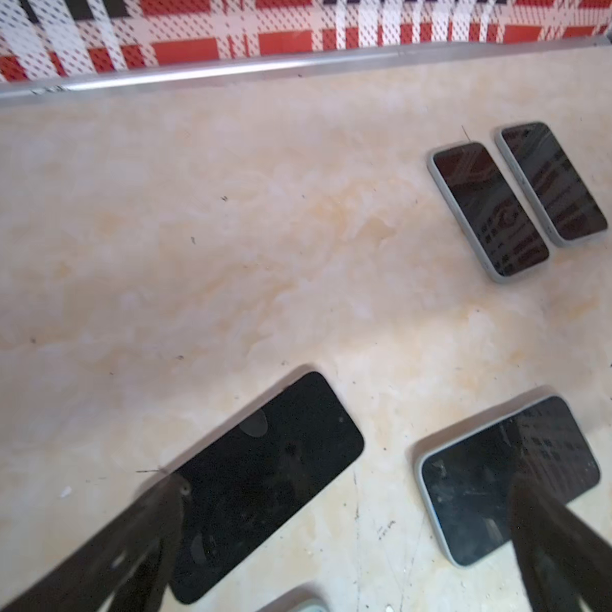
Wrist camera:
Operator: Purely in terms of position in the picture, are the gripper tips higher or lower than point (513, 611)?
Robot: higher
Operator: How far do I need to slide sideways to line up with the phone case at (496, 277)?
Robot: right by 0.148 meters
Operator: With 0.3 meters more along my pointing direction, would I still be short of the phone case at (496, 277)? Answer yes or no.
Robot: no
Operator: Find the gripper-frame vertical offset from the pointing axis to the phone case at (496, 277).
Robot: down by 0.040 meters
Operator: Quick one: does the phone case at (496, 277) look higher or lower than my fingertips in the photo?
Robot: higher
